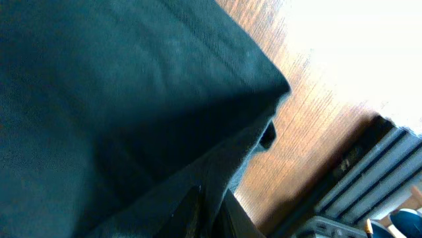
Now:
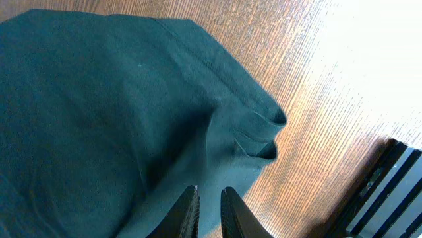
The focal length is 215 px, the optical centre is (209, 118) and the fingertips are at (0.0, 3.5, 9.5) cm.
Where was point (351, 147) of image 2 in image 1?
[332, 124]
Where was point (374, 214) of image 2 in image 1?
[345, 193]
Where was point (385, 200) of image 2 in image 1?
[358, 180]
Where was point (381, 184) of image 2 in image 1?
[358, 164]
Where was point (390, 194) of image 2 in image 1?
[364, 173]
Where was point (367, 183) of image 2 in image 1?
[342, 161]
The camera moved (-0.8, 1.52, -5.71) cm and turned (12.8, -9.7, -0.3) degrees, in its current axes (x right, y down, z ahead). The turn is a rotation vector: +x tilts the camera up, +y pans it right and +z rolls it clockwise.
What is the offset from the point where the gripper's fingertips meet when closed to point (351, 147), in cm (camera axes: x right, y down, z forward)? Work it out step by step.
In image 1: (332, 124)
Lens distortion: small
With the camera's turn undone = (332, 124) rotated by (-12.8, 9.7, 0.3) degrees = (392, 178)
Disparity in x = 392 - 351 = 41 px
Pixels from centre = 392 - 209 = 183 px
Depth = (focal length * move right - pixels from centre * move ahead) / disparity = (215 * (-0.8) - 183 * (-5.71)) / 41 = (-172 - (-1044.93)) / 41 = 872.93 / 41 = 21.3 cm
Right of the camera ~ 14.4 cm
Down from the camera ~ 2.9 cm
Offset = (right, down, depth) - fingertips = (14.4, 2.9, 21.3) - (0.0, 3.5, 9.5) = (14.4, -0.6, 11.8) cm
Would closing now pinch that exact spot? no
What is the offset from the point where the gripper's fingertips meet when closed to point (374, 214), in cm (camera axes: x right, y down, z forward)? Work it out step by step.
In image 1: (345, 193)
Lens distortion: small
With the camera's turn undone = (345, 193) rotated by (-12.8, 9.7, 0.3) degrees = (425, 271)
Disparity in y = 271 - 214 = 57 px
Pixels from centre = 271 - 118 = 153 px
Depth = (focal length * move down - pixels from centre * move ahead) / disparity = (215 * 1.52 - 153 * (-5.71)) / 57 = (326.8 - (-873.63)) / 57 = 1200.43 / 57 = 21.1 cm
Right of the camera ~ 16.5 cm
Down from the camera ~ 9.6 cm
Offset = (right, down, depth) - fingertips = (16.5, 9.6, 21.1) - (0.0, 3.5, 9.5) = (16.5, 6.1, 11.6) cm
Would closing now pinch that exact spot? no
